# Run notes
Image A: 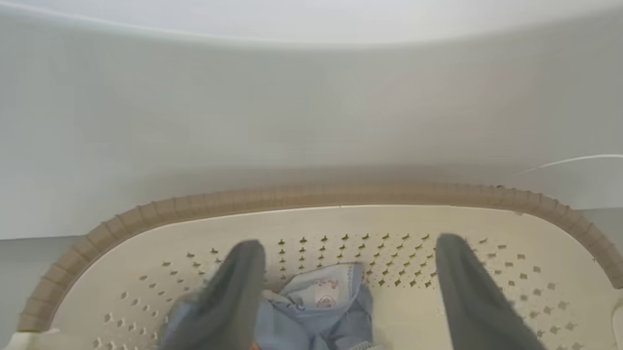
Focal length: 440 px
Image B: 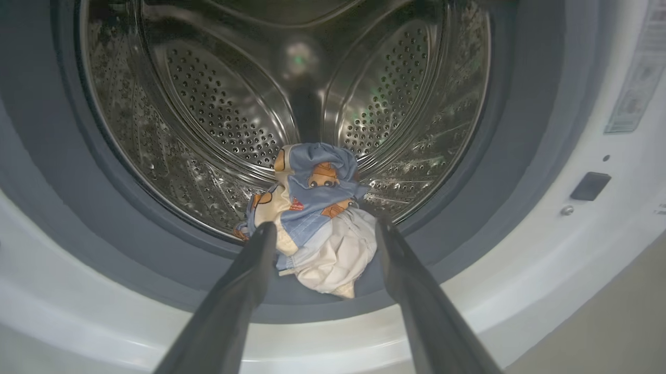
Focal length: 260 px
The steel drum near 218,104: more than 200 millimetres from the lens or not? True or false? True
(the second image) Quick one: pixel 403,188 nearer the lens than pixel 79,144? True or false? False
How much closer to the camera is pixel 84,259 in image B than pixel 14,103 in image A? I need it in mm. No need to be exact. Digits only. 37
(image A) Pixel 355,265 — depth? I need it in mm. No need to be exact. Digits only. 294
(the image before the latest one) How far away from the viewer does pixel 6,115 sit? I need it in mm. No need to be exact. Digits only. 200
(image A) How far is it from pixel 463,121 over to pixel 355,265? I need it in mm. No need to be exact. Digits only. 135
